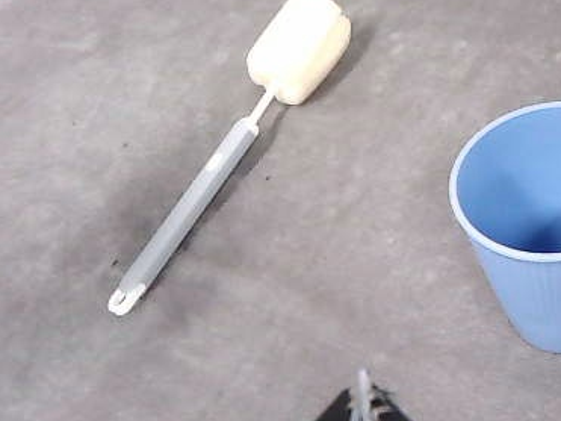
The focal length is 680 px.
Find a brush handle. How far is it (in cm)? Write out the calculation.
Location: (235, 144)
Edge pixels: (113, 312), (253, 120)
Size in the image = sqrt((253 - 113)^2 + (312 - 120)^2) = 238 px
Actual size ≈ 17.0 cm
Distance from the camera = focal length * actual size / size in the image = 680 * 17.0 / 238 = 48.6 cm
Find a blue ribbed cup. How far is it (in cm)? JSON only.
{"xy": [554, 187], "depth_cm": 32.5}
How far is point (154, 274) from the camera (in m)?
0.459
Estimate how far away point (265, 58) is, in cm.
49.3
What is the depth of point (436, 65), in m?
0.497
